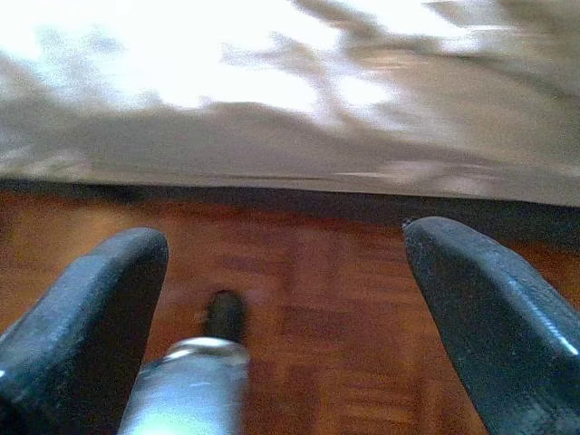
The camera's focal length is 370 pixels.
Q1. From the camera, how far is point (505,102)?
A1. about 0.238 meters

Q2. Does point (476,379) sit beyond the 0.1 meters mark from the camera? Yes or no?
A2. no

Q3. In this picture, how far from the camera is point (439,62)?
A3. about 0.224 meters

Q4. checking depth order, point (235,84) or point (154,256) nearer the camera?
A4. point (154,256)

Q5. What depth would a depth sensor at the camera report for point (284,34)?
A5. about 0.226 meters

